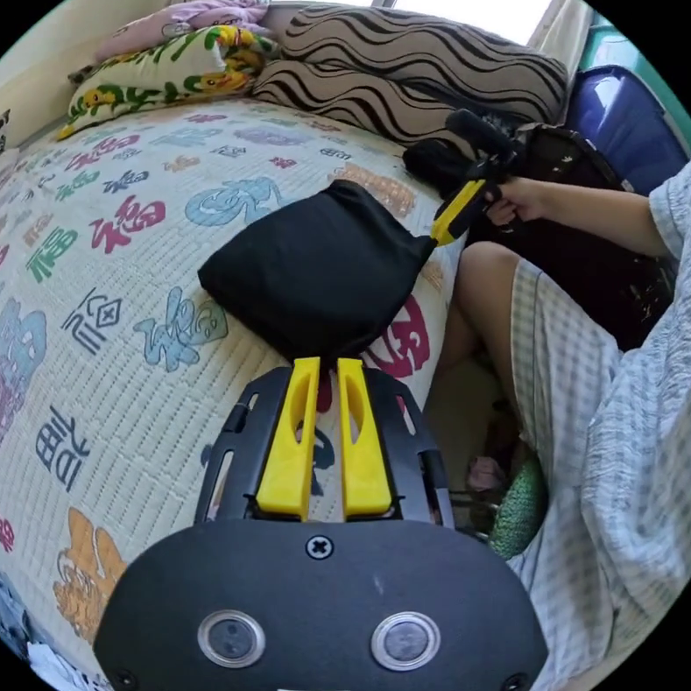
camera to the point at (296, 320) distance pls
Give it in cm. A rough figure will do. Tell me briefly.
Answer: The point at (296, 320) has a depth from the camera of 22 cm.
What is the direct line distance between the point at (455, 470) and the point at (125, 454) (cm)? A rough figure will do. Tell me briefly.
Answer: Going straight from the point at (455, 470) to the point at (125, 454) covers 97 cm.
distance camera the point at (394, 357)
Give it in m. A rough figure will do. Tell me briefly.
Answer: The depth of the point at (394, 357) is 0.28 m.
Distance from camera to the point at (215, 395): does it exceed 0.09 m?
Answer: yes
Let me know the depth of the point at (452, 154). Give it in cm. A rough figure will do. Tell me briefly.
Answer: Looking through the camera, the point at (452, 154) is about 56 cm away.
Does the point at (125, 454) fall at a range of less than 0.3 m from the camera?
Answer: yes
